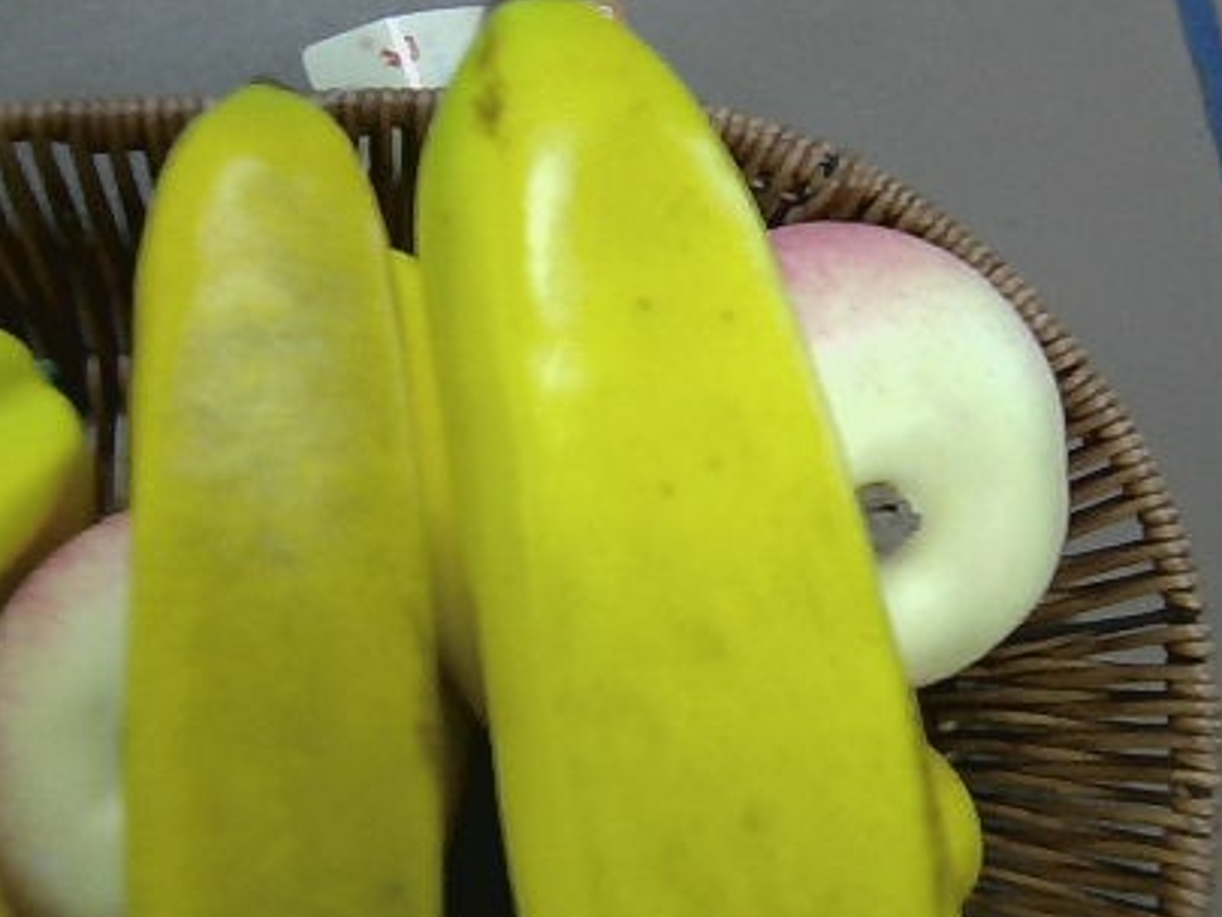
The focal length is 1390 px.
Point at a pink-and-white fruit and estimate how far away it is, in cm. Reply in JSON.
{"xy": [936, 381], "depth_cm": 21.3}
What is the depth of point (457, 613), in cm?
18.5
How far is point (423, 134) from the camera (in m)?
0.252
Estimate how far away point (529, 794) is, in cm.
12.4
